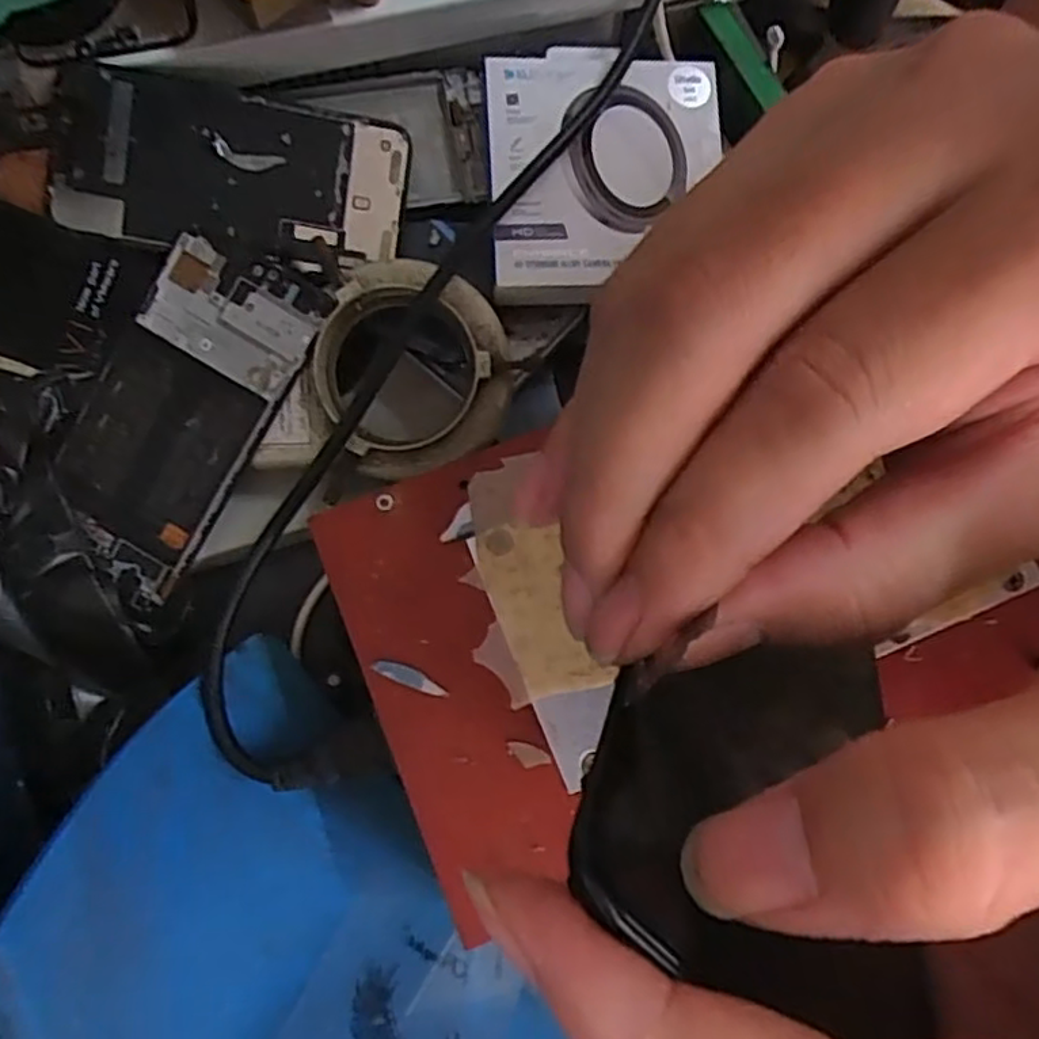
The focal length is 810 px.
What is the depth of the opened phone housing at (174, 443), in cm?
34.1
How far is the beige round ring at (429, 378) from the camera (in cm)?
34.0
